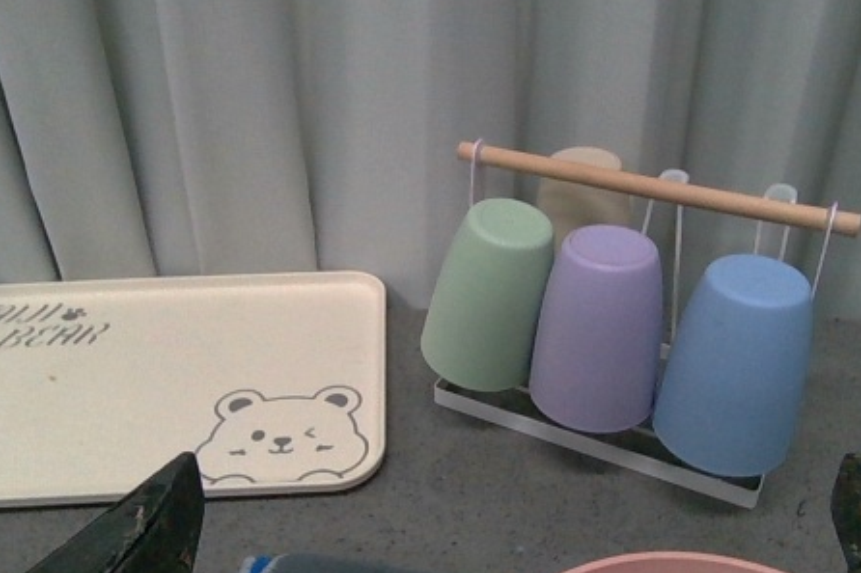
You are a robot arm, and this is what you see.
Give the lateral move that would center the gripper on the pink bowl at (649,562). Right by 3.1 inches
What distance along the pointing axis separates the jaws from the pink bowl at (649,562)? 5.7 inches
